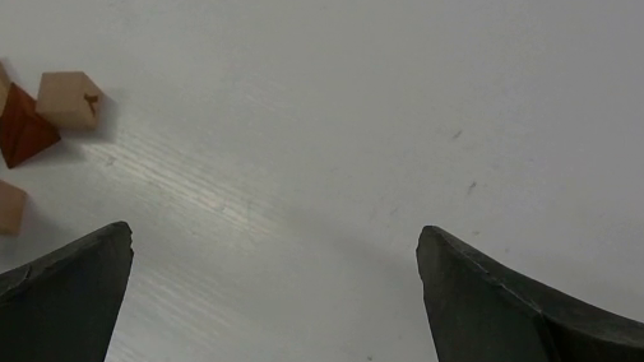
Is the tan block at pixel x=69, y=100 narrower than a width of 2.3 centimetres?
[A] No [B] Yes
A
To place the reddish-brown block at pixel x=27, y=133 at the horizontal centre of the image, should we move it left or right?
[A] left [B] right
B
Toward the reddish-brown block at pixel x=27, y=133, how far does the tan block at pixel x=69, y=100 need to go in each camera direction: left/right, up/down, forward/back?
[A] right by 2.9 centimetres, down by 2.1 centimetres, forward by 0.3 centimetres [B] left by 2.9 centimetres, down by 2.1 centimetres, forward by 0.3 centimetres [C] left by 2.9 centimetres, up by 2.1 centimetres, forward by 0.3 centimetres [D] right by 2.9 centimetres, up by 2.1 centimetres, forward by 0.3 centimetres
B
